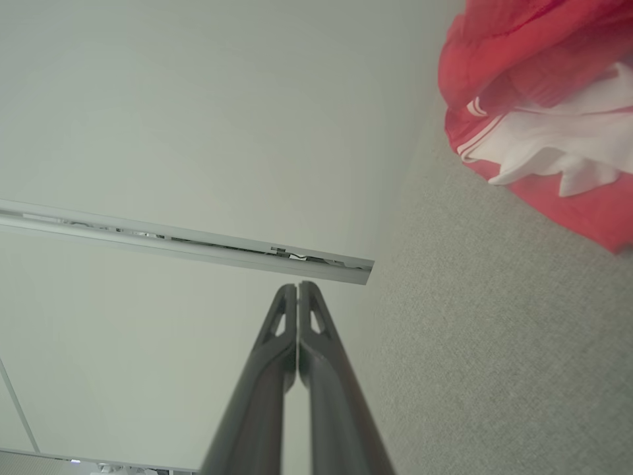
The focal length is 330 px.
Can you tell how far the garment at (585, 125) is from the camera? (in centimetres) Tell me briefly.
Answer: Depth: 16.6 cm.
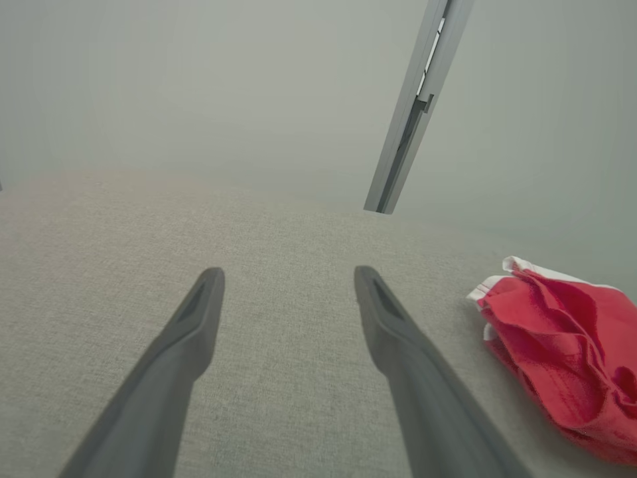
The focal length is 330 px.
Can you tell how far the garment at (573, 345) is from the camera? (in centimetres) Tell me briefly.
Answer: Depth: 19.6 cm.
